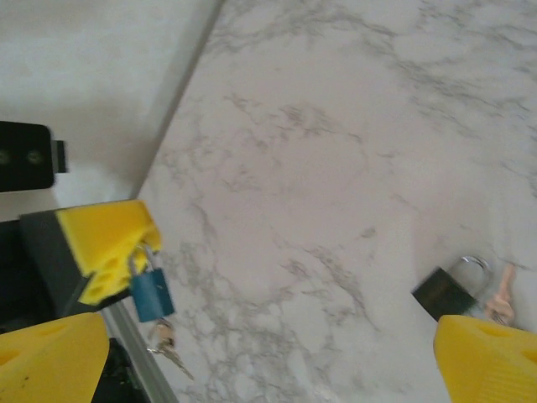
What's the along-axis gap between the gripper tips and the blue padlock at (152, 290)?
about 6.1 cm
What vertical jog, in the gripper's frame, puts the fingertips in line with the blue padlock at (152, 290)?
down 3.6 cm
